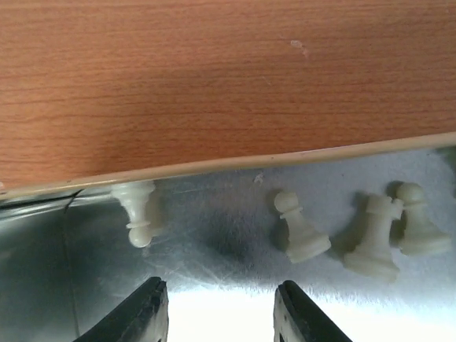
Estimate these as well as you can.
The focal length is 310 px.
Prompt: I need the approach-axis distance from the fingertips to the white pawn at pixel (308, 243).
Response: 0.7 in more.

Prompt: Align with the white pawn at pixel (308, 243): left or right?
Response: Right for the white pawn at pixel (308, 243).

